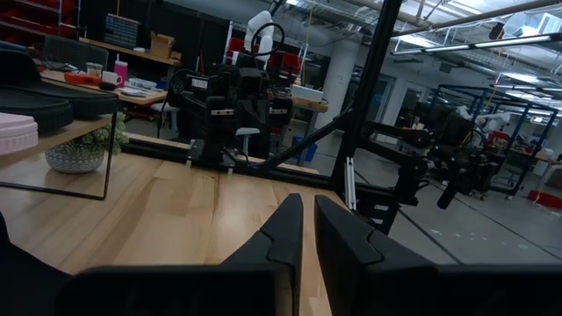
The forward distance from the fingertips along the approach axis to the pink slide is 121mm.
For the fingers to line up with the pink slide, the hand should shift 219mm to the left.
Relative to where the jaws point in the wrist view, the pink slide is 5mm up.
